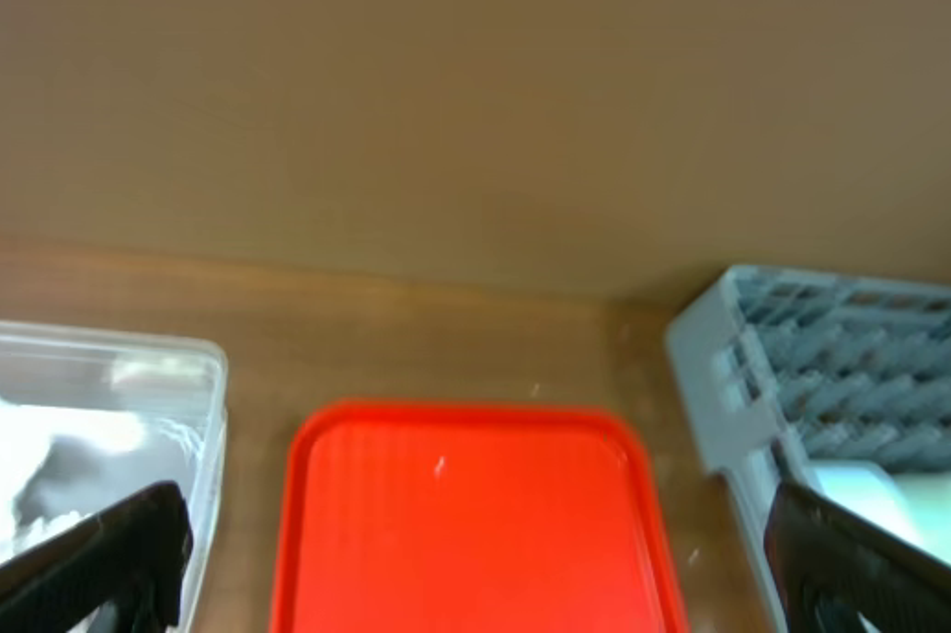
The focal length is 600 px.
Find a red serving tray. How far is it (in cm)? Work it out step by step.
Position in the image: (471, 516)
Opposite edges: (282, 517), (659, 517)
Size in the image = 659 - 282 = 377 px
Physical size: about 29.8 cm
Depth = focal length * physical size / size in the image = 600 * 29.8 / 377 = 47.4 cm
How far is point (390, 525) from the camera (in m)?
0.45
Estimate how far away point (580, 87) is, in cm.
41.0
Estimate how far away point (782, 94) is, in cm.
42.3
